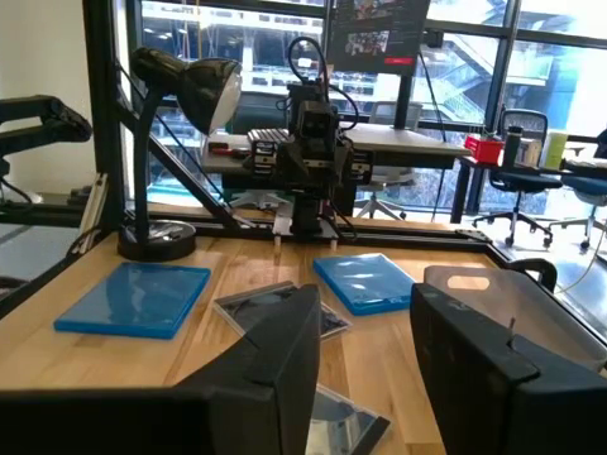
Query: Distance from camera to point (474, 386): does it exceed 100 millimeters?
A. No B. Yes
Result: A.
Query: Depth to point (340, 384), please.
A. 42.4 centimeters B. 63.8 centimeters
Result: A.
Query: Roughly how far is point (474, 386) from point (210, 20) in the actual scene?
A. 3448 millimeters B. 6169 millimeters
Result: A.
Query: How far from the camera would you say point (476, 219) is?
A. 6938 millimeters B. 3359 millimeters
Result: B.
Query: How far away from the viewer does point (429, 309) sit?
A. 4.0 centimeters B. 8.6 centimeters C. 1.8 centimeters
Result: B.
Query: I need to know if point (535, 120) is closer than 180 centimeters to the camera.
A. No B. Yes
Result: A.
